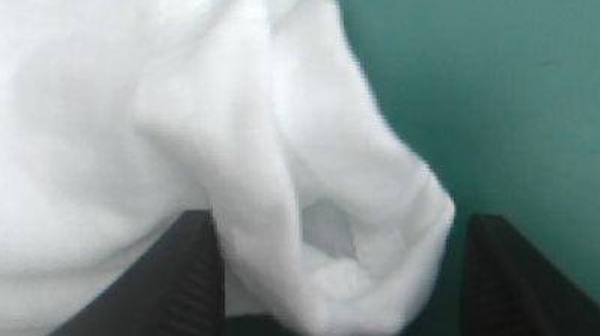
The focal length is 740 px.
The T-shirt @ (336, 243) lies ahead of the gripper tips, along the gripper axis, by 0.8 centimeters.
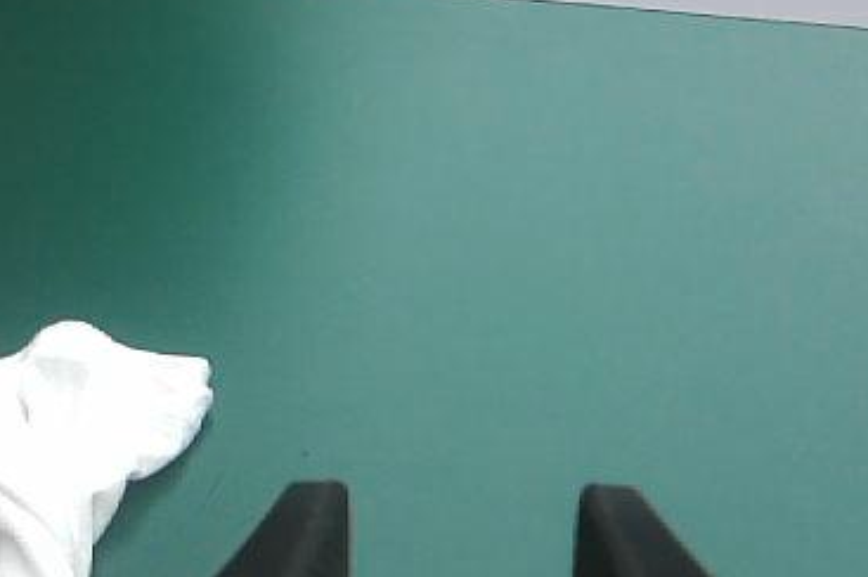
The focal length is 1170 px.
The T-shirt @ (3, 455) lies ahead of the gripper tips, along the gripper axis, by 29.8 centimeters.
